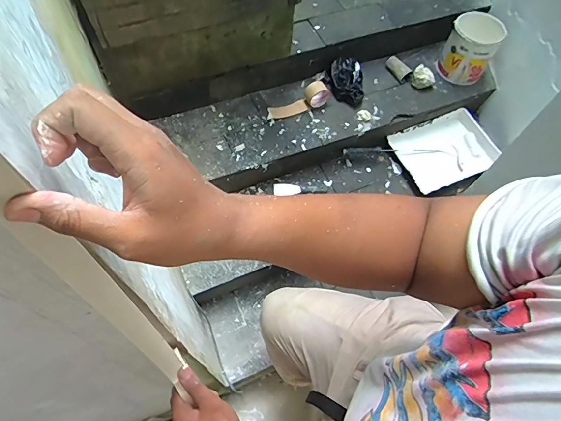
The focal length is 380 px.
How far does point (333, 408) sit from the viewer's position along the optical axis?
0.614 meters

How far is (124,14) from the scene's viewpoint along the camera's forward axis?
3.099ft

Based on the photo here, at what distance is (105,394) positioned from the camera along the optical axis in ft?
2.170

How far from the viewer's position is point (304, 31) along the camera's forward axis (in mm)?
1394

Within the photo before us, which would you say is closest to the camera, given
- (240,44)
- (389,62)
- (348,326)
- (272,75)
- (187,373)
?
(187,373)

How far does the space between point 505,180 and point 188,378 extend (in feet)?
4.260

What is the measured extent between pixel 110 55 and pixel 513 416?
1.180m

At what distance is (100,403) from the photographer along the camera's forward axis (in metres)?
0.689

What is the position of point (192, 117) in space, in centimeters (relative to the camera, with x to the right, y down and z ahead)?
(-30.5, -32.3, 133.6)

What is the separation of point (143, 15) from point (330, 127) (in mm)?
682

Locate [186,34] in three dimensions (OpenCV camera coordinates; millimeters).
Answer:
(-269, -505, 1099)

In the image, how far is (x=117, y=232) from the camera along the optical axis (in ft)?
0.736

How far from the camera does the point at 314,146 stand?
1323 millimetres

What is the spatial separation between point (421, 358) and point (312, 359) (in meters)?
0.423

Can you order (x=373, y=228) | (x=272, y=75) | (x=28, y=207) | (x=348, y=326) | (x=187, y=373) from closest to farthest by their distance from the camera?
(x=28, y=207) < (x=373, y=228) < (x=187, y=373) < (x=348, y=326) < (x=272, y=75)

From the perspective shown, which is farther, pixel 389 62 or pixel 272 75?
pixel 389 62

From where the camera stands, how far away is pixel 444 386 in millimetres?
296

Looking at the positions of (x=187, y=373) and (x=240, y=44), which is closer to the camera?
(x=187, y=373)

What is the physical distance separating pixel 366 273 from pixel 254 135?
1.016 metres

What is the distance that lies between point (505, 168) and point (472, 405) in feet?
4.137

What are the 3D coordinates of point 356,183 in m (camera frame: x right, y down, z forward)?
(0.281, -0.099, 1.424)

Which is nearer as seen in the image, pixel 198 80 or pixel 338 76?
pixel 198 80

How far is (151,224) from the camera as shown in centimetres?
23.0
